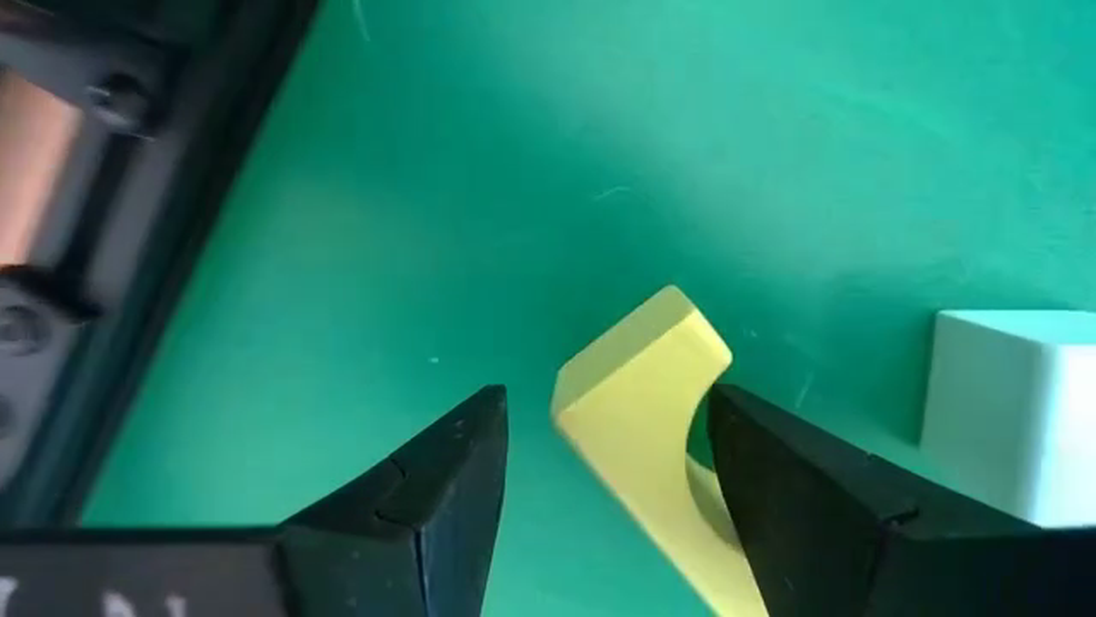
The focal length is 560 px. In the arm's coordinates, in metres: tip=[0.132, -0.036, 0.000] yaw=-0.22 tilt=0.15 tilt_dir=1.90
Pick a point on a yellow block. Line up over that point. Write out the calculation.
Yellow block: at (637, 413)
Spot straight below the gripper: (603, 411)
Error right in the picture: about 0.005 m
Error up in the picture: about 0.009 m
Picture right, in the arm's axes = (cos(yaw), sin(yaw)) = (cos(-0.22), sin(-0.22)) = (0.976, -0.218)
Picture up, in the arm's axes = (-sin(yaw), cos(yaw)) = (0.218, 0.976)
Move = error right * picture right + error up * picture up = 0.005 * (0.976, -0.218) + 0.009 * (0.218, 0.976) = (0.007, 0.008) m
Goal = tip + move = (0.132, -0.036) + (0.007, 0.008) = (0.139, -0.028) m
Distance to move = sqrt(0.007^2 + 0.008^2) = 0.011 m
Already lined up (within 0.02 m)? 0.011 < 0.02, so yes
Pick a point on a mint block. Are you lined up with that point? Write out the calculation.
Mint block: at (1011, 403)
Spot straight below the gripper: (603, 411)
Error right in the picture: about 0.068 m
Error up in the picture: about 0.007 m
Picture right, in the arm's axes = (cos(yaw), sin(yaw)) = (cos(-0.22), sin(-0.22)) = (0.976, -0.218)
Picture up, in the arm's axes = (-sin(yaw), cos(yaw)) = (0.218, 0.976)
Move = error right * picture right + error up * picture up = 0.068 * (0.976, -0.218) + 0.007 * (0.218, 0.976) = (0.068, -0.008) m
Goal = tip + move = (0.132, -0.036) + (0.068, -0.008) = (0.200, -0.044) m
Distance to move = sqrt(0.068^2 + (-0.008)^2) = 0.068 m
Lined up (within 0.02 m)? 0.068 >= 0.02, so no
